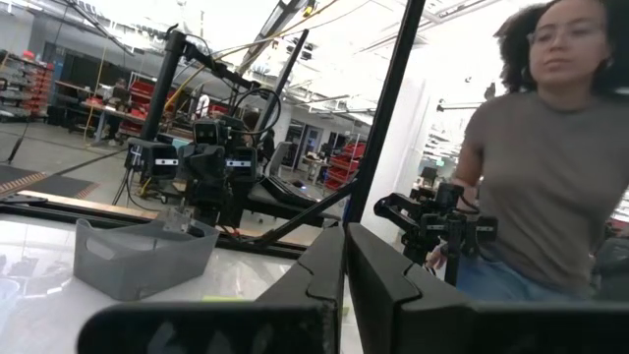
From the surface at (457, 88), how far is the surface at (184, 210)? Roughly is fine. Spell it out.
Three hundred thirty centimetres.
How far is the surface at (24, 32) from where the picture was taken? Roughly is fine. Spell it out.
Three hundred sixty-five centimetres.
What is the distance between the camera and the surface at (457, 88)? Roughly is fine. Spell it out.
Three hundred twenty-three centimetres.
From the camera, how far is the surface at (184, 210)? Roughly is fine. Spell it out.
Fifty-five centimetres.
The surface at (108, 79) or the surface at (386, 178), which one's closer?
The surface at (386, 178).
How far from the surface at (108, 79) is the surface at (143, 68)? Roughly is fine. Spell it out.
Forty-six centimetres.
